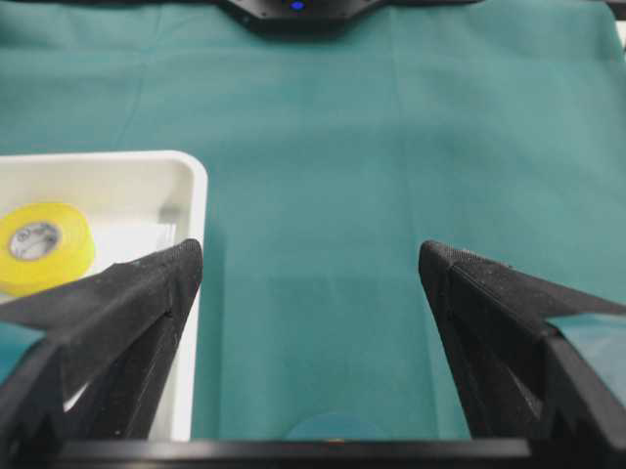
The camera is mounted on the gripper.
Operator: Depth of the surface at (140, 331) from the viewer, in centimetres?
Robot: Depth: 12.2 cm.
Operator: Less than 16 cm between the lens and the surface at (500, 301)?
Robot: yes
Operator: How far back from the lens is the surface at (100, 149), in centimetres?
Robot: Somewhere near 52.4 cm.
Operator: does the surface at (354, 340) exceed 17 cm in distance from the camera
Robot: yes
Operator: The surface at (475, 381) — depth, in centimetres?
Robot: About 13.1 cm from the camera.
